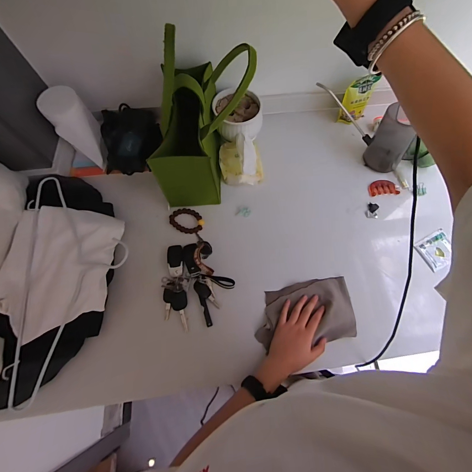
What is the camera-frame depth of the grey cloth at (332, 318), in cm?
58.2
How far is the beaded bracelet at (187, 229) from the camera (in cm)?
67.4
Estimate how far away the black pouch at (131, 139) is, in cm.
71.9
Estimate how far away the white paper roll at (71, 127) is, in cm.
66.7
